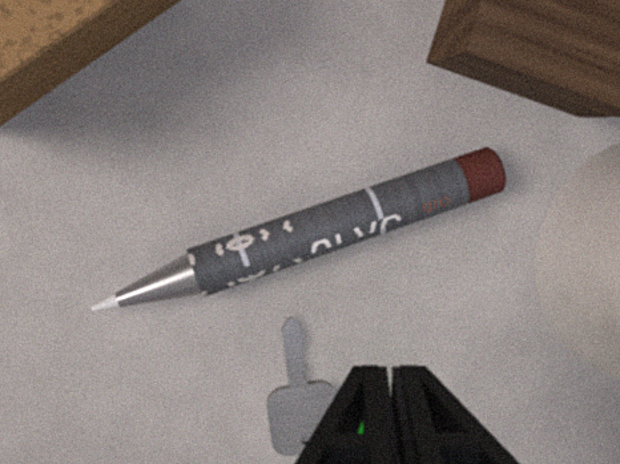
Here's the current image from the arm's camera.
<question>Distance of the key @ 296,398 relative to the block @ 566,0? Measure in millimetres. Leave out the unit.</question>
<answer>147</answer>
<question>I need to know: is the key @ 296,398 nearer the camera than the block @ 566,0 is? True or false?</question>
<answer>false</answer>
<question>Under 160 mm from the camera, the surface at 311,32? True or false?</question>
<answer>false</answer>
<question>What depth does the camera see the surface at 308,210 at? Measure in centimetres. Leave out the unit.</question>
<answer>23.1</answer>
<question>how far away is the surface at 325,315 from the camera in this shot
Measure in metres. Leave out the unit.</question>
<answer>0.247</answer>
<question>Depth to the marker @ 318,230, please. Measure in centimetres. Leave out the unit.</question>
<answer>22.7</answer>
